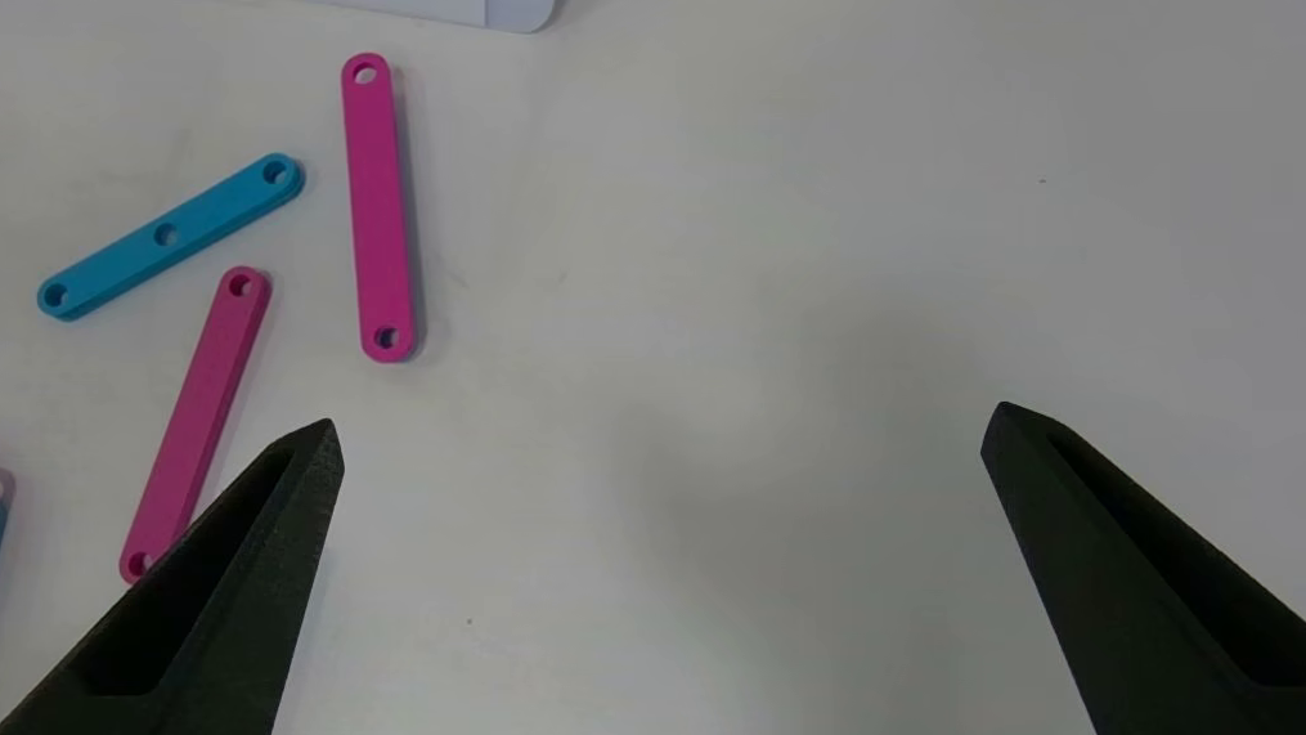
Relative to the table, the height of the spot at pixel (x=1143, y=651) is 20 centimeters.
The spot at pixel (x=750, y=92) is 0 centimeters above the table.
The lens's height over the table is 30 centimeters.
